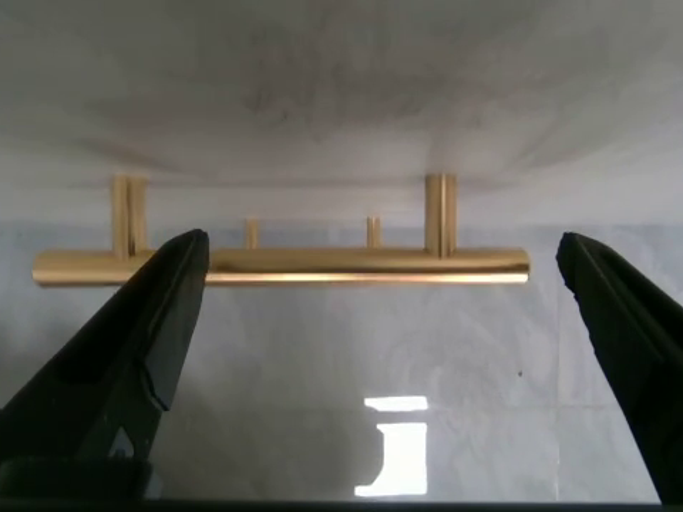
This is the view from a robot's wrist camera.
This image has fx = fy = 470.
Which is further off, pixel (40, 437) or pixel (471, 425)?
Pixel (471, 425) sits farther back.
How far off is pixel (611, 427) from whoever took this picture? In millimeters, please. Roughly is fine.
That's 572 mm.
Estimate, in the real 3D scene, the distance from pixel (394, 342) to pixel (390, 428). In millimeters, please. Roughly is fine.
About 107 mm, straight-line.
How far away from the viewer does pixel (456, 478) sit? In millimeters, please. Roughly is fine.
Roughly 561 mm.
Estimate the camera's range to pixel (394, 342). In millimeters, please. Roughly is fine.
Roughly 543 mm.
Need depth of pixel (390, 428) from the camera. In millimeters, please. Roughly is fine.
It's about 554 mm away.
